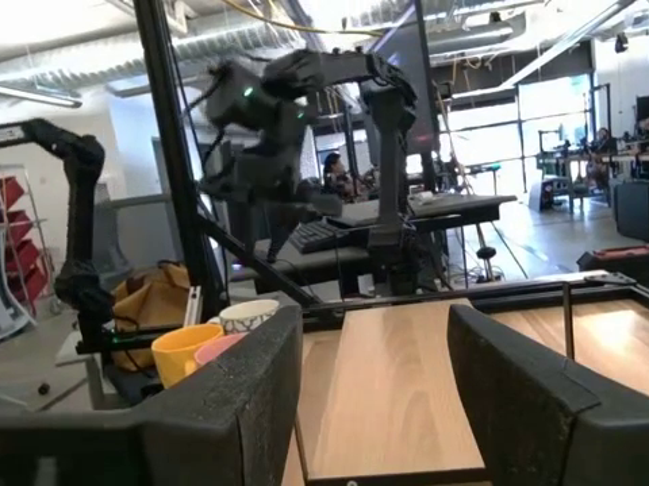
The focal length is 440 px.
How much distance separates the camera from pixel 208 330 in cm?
56.1

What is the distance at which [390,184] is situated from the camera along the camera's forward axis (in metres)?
0.745

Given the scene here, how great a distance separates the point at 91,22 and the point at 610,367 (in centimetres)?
436.3

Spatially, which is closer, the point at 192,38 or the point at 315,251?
the point at 315,251

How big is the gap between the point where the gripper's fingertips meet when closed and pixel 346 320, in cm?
56.7

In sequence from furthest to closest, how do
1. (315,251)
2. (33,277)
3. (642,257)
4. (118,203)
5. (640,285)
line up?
(33,277)
(642,257)
(118,203)
(315,251)
(640,285)

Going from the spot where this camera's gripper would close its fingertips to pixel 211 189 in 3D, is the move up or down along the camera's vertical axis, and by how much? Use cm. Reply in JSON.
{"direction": "up", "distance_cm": 8.7}

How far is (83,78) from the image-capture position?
3883mm

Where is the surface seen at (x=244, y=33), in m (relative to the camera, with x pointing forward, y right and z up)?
(4.046, -0.739, 1.936)

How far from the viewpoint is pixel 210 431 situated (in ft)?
0.166

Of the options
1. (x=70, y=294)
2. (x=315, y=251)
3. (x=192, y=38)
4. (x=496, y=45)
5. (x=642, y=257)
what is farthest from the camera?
(x=496, y=45)

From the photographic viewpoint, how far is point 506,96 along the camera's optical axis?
4551mm

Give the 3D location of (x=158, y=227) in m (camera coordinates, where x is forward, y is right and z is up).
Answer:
(1.664, -0.623, 0.058)

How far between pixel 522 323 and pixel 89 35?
428.8cm

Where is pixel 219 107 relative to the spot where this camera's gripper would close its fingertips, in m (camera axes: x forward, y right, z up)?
(0.391, -0.132, 0.173)

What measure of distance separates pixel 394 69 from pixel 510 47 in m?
4.535

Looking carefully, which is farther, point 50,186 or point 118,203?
point 50,186

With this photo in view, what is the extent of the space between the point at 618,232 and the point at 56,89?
16.877ft

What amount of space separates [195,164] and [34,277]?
3.416 meters

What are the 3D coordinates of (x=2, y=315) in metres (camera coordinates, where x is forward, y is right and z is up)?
(2.205, -1.604, -0.361)

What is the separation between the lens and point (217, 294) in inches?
31.03

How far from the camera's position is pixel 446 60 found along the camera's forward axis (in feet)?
15.064

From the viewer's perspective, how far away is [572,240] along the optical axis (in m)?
3.644

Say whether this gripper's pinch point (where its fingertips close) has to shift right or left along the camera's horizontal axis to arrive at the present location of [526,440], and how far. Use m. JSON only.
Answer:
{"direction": "right", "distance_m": 0.019}

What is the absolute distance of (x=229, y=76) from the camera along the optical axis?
495 mm

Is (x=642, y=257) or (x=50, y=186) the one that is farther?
(x=50, y=186)
